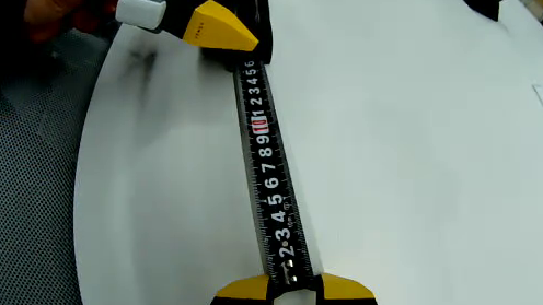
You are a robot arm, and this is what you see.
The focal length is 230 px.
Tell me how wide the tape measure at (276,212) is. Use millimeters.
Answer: 22 millimeters
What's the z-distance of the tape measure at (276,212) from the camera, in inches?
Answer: 4.6 inches
